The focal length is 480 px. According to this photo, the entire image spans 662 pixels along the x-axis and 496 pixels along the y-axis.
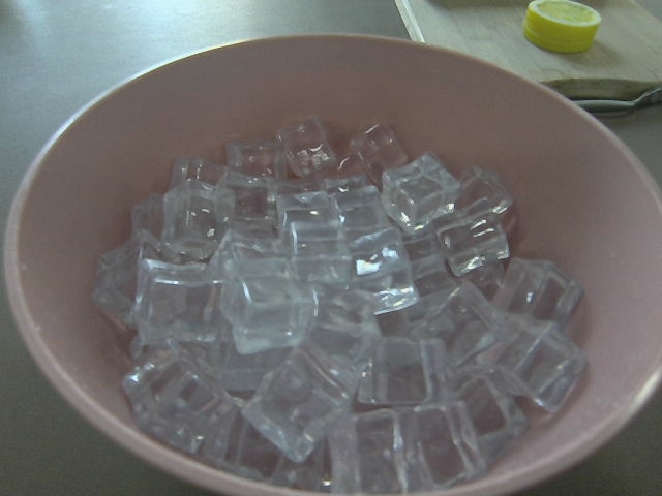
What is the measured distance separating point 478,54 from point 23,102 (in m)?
0.351

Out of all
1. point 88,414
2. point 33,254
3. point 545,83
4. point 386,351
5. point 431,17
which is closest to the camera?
point 88,414

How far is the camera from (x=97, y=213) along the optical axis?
18.1 centimetres

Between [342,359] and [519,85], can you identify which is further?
[519,85]

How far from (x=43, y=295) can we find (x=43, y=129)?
245 mm

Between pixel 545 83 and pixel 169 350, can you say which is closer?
pixel 169 350

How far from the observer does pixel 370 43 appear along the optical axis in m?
0.224

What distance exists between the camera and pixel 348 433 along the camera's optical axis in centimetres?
14.4

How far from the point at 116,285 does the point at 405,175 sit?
12.2 cm

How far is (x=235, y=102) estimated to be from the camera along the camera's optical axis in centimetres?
22.6

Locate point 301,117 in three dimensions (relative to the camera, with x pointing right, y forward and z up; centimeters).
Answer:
(-1.5, 24.0, 6.7)

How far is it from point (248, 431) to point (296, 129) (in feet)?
0.481

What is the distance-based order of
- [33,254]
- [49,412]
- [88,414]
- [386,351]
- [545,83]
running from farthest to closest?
1. [545,83]
2. [49,412]
3. [386,351]
4. [33,254]
5. [88,414]

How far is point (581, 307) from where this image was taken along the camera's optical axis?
0.175m

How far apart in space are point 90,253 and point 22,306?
0.199 feet

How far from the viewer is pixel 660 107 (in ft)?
1.247

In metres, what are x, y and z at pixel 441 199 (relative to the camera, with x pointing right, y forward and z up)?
(0.046, 0.200, 0.021)

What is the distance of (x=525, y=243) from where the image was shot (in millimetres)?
212

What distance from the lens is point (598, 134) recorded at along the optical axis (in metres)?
0.177

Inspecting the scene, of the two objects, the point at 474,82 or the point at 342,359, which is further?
the point at 474,82

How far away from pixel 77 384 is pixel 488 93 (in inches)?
7.54

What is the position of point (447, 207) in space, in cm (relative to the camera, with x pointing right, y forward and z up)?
(4.9, 20.4, 1.9)

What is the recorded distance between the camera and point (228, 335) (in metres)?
0.163
